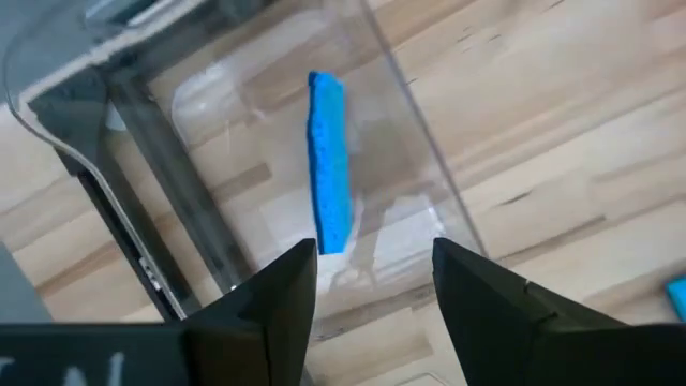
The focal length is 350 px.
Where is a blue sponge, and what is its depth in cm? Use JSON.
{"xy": [329, 183], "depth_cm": 19.3}
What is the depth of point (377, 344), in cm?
27.9
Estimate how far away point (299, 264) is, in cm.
8.5
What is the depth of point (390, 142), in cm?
25.0
